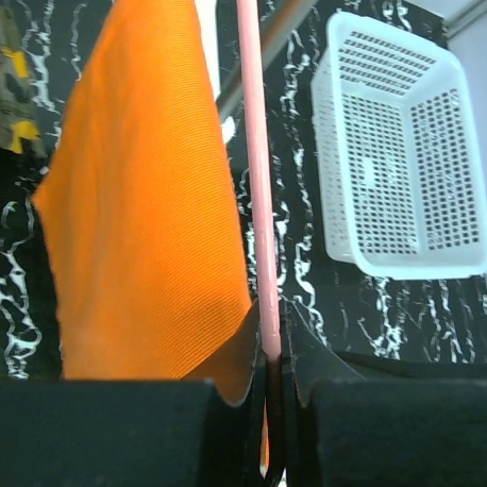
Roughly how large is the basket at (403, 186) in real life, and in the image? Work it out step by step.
Actual size ≈ 35.3 cm
Edge pixels: (385, 25), (412, 279)
Size in pixels = √((412 - 385)² + (279 - 25)²) = 255 px
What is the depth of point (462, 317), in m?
0.707
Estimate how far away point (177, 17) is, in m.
0.208
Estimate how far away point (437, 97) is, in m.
0.670
